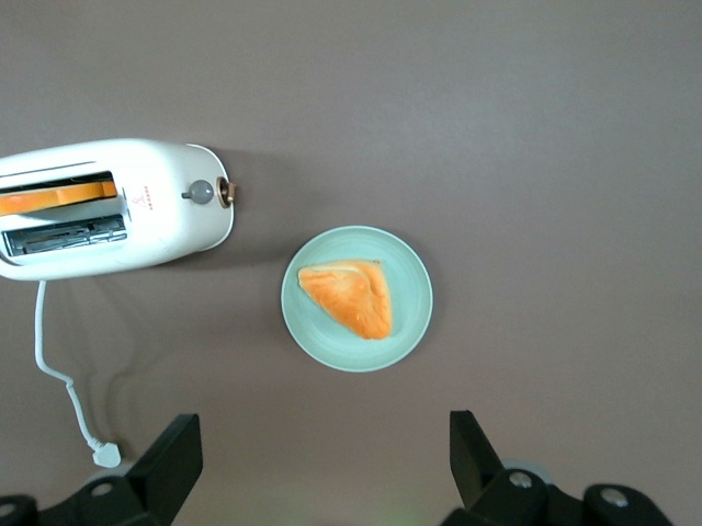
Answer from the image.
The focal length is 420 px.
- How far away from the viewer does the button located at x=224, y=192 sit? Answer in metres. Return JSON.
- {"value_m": 0.52}
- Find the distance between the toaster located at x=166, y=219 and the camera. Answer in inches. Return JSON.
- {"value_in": 16}
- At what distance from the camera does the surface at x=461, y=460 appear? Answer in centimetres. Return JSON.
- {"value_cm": 12}
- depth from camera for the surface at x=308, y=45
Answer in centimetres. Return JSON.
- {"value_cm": 52}
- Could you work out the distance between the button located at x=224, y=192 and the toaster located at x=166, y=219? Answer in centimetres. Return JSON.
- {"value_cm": 12}
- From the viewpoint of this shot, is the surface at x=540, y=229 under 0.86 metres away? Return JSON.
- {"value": true}
